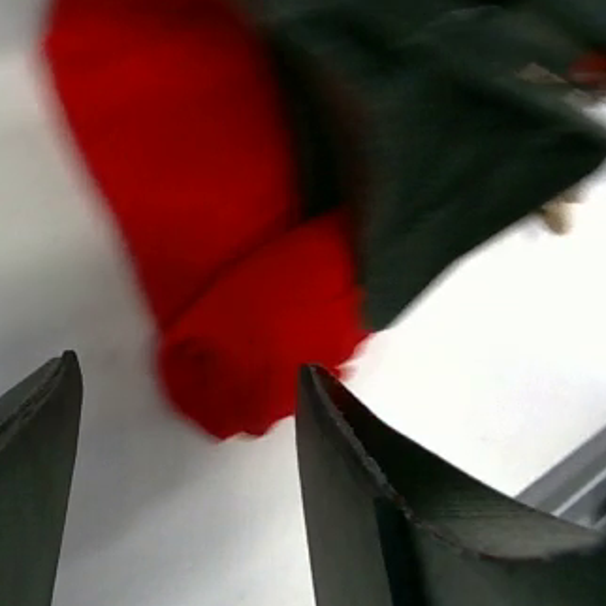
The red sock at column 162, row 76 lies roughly 84 mm from the fingertips.
